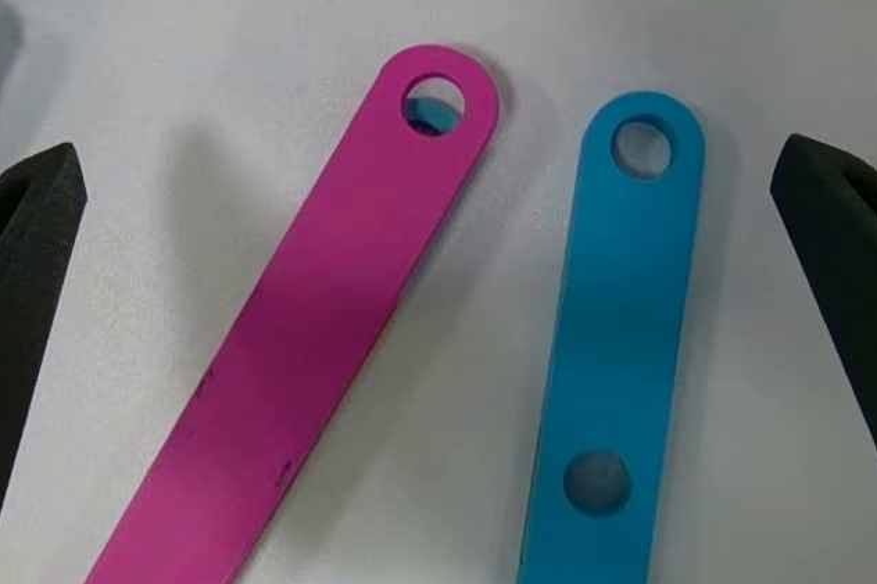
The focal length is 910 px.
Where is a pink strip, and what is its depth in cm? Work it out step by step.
Pixel: (305, 332)
Endpoints: (218, 351), (330, 415)
Apparent size = √((330 − 218)² + (415 − 351)²) = 129 px
Actual size ≈ 2.0 cm
Depth = focal length × actual size / apparent size = 910 × 2.0 / 129 = 14.1 cm
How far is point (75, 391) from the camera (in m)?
0.154
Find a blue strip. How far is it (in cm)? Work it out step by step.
Pixel: (633, 221)
Endpoints: (549, 384), (671, 401)
Apparent size = √((671 − 549)² + (401 − 384)²) = 123 px
Actual size ≈ 1.8 cm
Depth = focal length × actual size / apparent size = 910 × 1.8 / 123 = 13.3 cm
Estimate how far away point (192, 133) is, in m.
0.154
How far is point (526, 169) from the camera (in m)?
0.144
